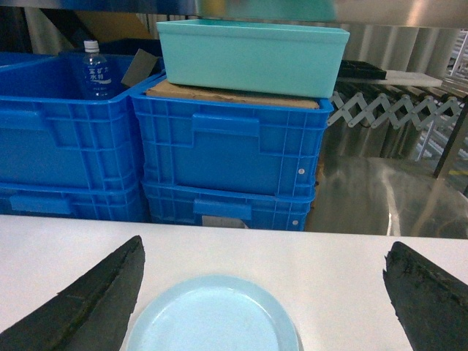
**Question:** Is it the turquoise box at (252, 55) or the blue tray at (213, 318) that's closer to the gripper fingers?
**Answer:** The blue tray is closer.

